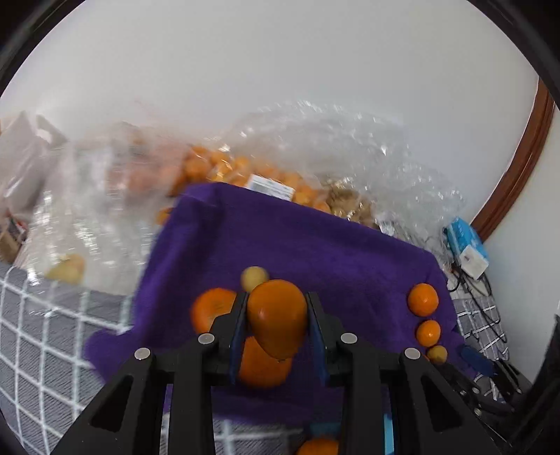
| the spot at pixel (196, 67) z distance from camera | 0.220 m. |
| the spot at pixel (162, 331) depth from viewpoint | 0.120 m. |
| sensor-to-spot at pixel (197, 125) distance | 0.288 m. |
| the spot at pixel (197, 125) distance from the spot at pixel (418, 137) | 0.388 m. |
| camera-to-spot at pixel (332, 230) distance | 0.248 m. |
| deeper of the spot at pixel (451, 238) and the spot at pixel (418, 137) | The spot at pixel (451, 238). |
